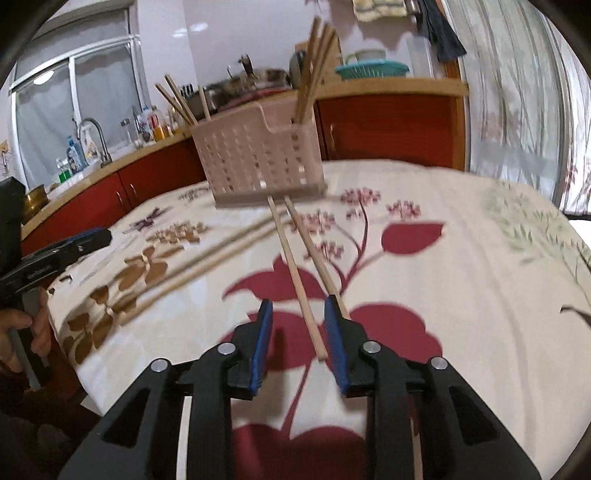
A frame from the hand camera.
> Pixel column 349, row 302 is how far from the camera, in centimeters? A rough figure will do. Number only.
15
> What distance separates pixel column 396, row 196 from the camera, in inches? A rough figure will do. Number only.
11
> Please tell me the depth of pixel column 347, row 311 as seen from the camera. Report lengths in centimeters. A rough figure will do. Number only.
14
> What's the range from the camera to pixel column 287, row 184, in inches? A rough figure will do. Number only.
11
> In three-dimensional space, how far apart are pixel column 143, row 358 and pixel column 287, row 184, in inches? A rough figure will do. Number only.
10
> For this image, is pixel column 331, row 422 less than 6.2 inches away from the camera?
Yes
